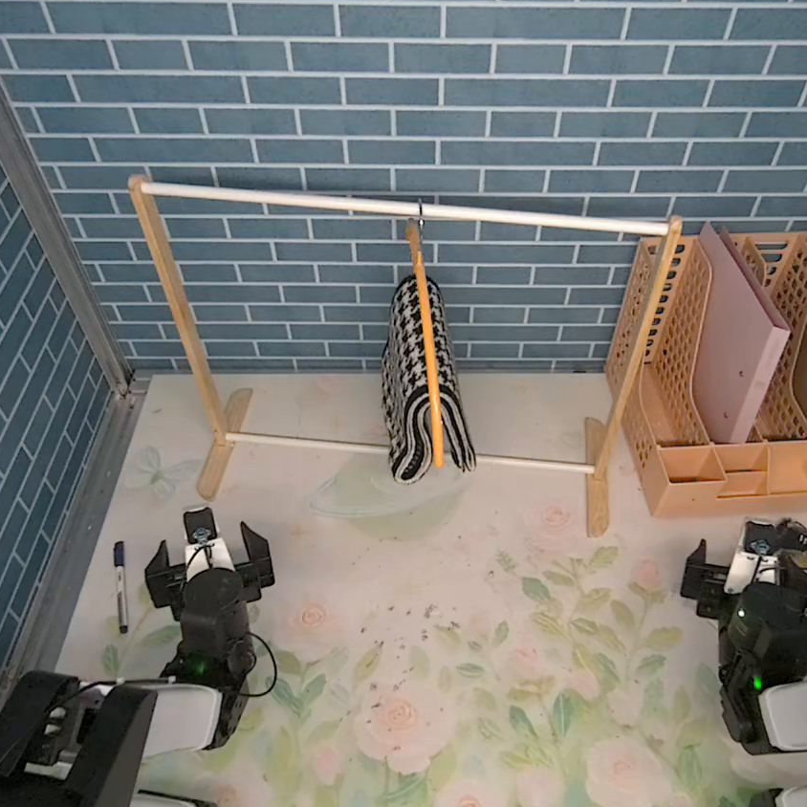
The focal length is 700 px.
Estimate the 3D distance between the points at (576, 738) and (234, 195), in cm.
74.4
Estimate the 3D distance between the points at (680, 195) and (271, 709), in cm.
89.0
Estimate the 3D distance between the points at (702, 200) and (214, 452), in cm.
82.9
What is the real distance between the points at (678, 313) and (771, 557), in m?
0.469
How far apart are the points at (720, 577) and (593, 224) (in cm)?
44.0
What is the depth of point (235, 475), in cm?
109.7
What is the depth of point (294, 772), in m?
0.825
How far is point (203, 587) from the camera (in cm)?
70.3
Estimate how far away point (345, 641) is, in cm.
92.5
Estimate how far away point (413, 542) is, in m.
1.022
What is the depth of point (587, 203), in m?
1.012
